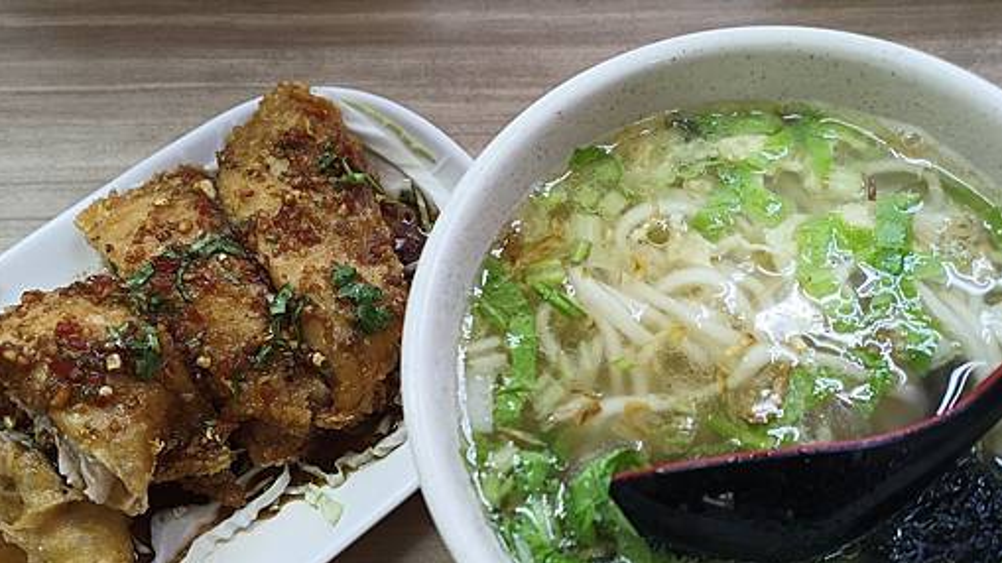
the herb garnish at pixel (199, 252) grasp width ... 0.016 m
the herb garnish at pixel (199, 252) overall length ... 0.028 m
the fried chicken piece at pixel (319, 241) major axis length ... 0.096 m
